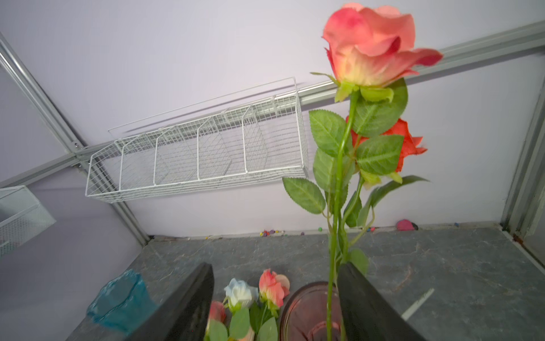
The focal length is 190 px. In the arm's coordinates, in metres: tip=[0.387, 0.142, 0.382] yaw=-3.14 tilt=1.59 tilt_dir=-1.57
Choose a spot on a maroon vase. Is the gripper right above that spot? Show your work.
Maroon vase: pixel (305, 310)
Where the gripper would land: below the picture
Offset right in the picture ≈ -0.008 m
Offset up in the picture ≈ 0.077 m
Picture right, in the arm's axes = (cos(yaw), sin(yaw)) = (cos(-3.14), sin(-3.14)) = (-1.000, -0.002)
Picture up, in the arm's axes = (-sin(yaw), cos(yaw)) = (0.002, -1.000)
Move = offset right × picture right + offset up × picture up = -0.008 × (-1.000, -0.002) + 0.077 × (0.002, -1.000) = (0.008, -0.077) m
New position = tip + move = (0.387, 0.142) + (0.008, -0.077) = (0.395, 0.065) m
Length of the move = √(0.008² + (-0.077)²) = 0.077 m
Lined up (within 0.02 m)? 0.077 ≥ 0.02, so no
